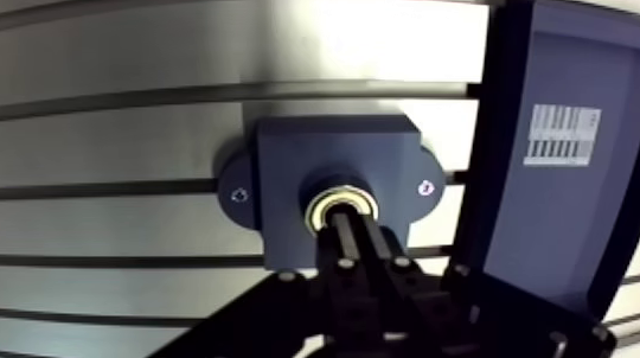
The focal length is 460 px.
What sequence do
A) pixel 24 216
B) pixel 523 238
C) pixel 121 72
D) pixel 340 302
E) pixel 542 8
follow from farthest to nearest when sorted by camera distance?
1. pixel 523 238
2. pixel 24 216
3. pixel 121 72
4. pixel 542 8
5. pixel 340 302

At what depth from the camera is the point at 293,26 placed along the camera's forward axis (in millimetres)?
201

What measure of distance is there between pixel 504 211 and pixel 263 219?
141mm

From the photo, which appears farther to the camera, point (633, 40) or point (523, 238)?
point (523, 238)

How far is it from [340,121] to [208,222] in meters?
0.092

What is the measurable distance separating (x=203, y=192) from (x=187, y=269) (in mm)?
53

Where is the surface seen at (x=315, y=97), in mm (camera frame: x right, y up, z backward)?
(-2, 40, -220)

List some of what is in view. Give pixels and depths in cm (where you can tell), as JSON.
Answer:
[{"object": "bearing", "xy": [340, 206]}, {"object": "dark rectangular tray", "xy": [556, 245], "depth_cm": 27.1}, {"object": "dark blue housing", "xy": [283, 157], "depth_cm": 20.3}, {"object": "barcode label", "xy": [564, 136], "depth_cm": 23.5}]

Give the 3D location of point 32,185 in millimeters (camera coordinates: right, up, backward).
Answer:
(-167, -3, -228)

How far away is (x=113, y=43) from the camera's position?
194 mm

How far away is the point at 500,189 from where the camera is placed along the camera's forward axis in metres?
0.219

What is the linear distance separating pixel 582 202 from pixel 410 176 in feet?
0.439

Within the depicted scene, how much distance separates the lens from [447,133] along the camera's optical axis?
0.766ft

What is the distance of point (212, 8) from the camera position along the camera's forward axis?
0.193 meters

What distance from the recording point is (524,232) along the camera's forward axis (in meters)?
0.263

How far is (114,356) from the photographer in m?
0.287

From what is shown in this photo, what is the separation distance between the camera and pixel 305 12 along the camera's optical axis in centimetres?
19.9

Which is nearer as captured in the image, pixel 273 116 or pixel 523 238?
pixel 273 116
